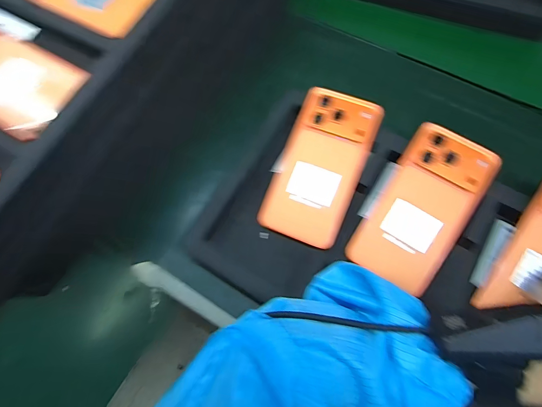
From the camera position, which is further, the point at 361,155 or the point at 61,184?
the point at 361,155

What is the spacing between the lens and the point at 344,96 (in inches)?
13.73

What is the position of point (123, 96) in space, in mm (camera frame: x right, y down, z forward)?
(-133, -96, 292)

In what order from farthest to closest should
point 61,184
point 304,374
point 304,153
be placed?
point 304,153 → point 61,184 → point 304,374

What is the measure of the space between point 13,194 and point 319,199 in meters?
0.258

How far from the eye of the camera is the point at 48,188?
0.866 ft

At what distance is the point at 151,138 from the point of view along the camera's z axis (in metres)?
0.342

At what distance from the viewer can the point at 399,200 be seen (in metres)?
0.319

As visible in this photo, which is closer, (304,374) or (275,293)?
(304,374)

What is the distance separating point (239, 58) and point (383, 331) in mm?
332

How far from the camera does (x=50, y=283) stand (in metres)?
0.330

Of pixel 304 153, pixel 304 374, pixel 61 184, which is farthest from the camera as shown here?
pixel 304 153

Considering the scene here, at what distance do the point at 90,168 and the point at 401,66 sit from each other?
40.1cm

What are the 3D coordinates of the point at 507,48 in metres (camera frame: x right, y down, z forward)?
(0.309, -0.202, 0.424)

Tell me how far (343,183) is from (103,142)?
23.3 cm

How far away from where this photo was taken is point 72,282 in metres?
0.727

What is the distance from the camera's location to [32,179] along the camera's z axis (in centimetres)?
24.7

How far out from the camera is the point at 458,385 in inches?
8.91

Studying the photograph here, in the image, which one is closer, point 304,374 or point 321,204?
point 304,374

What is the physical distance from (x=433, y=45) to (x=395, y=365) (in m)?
0.425

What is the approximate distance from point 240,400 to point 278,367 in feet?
0.103

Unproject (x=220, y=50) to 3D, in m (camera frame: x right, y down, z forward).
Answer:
(-0.058, -0.176, 0.371)

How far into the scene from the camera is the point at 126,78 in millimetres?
286
